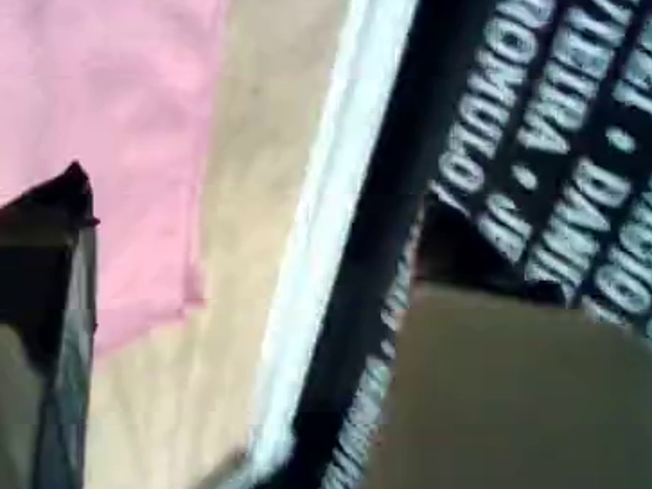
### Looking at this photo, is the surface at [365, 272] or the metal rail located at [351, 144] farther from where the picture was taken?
The surface at [365, 272].

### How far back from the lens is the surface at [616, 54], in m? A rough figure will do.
0.58 m.

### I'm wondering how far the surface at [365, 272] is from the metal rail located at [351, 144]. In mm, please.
167 mm.

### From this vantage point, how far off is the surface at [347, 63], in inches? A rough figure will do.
23 in.

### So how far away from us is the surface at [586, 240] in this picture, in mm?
651 mm.

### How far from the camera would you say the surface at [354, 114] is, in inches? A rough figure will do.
25 in.

